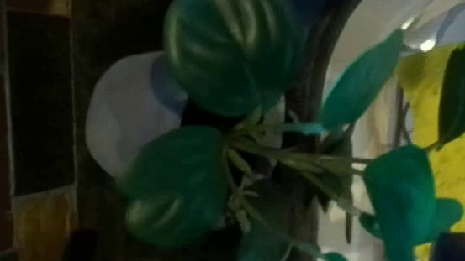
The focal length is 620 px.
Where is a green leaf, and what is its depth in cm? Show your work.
Position in the image: (233, 29)
Endpoints: (178, 81), (292, 8)
Size in the image = √((292 - 178)² + (81 - 8)²) = 135 px
True size ≈ 4.8 cm
Depth = focal length × true size / size in the image = 620 × 4.8 / 135 = 22.0 cm
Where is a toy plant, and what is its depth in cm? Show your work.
Position in the image: (196, 185)
Endpoints: (170, 131), (462, 209)
Size in the image = √((462 - 170)² + (209 - 131)²) = 302 px
True size ≈ 11.6 cm
Depth = focal length × true size / size in the image = 620 × 11.6 / 302 = 23.8 cm
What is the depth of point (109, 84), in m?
0.277
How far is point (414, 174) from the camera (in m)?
0.205
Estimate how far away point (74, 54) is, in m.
0.363
